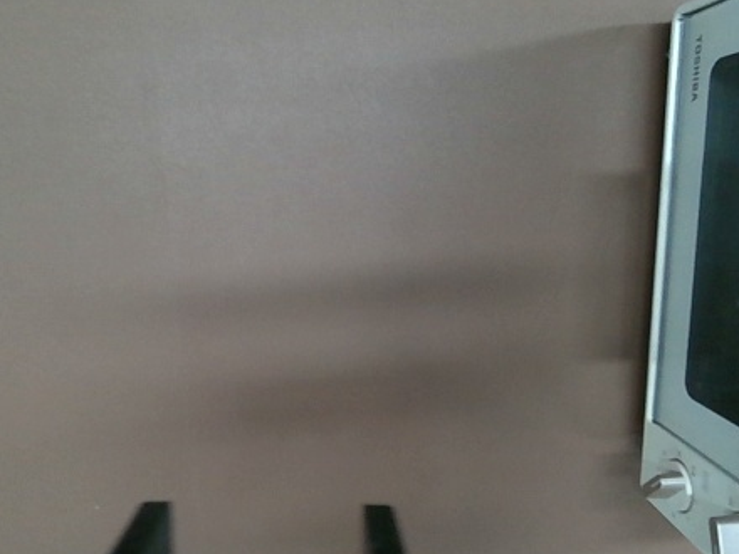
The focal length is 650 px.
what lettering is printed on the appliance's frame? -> TOSHIBA, in dark capitals
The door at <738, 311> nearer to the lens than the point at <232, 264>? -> yes
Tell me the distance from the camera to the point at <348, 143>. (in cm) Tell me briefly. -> The point at <348, 143> sits about 48.8 cm away.
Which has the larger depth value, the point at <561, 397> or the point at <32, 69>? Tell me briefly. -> That's the point at <561, 397>.
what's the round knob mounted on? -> The knob is on the front panel of the silver appliance.
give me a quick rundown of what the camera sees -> Mostly a plain brownish-grey surface with soft shadows across it. Part of a silver appliance with a dark window is cut off at the right edge, and two dark gripper fingertips poke in at the bottom.
